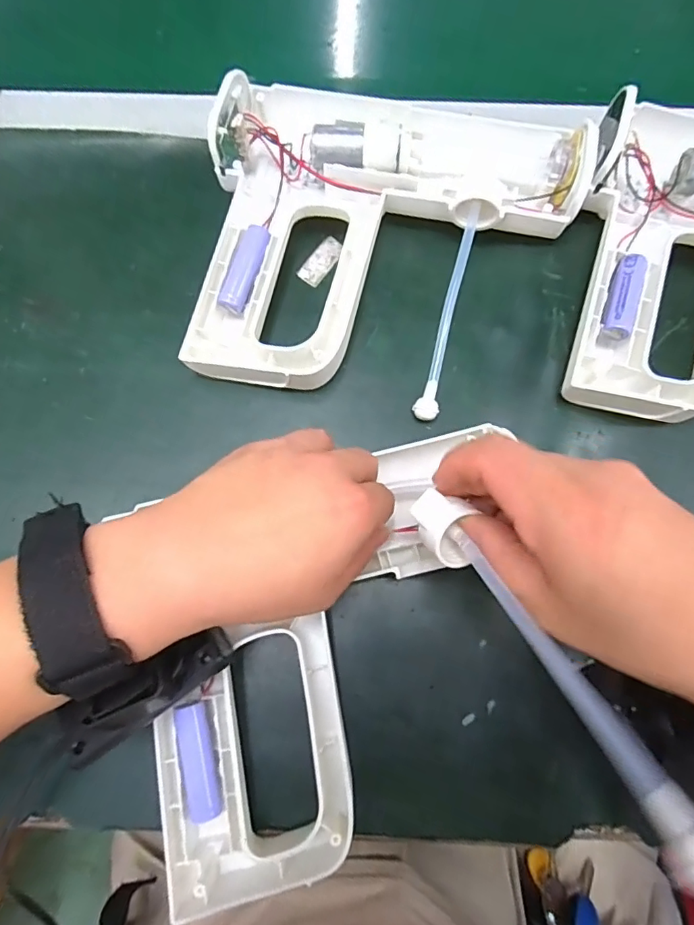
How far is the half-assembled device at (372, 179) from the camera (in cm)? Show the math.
Edges: (207, 131), (590, 187)
Actual size ≈ 22.8 cm
Size in the image = √((590 - 207)² + (187 - 131)²) = 387 px
Focal length ≈ 510 px
Distance = focal length × actual size / size in the image = 510 × 22.8 / 387 = 30.0 cm
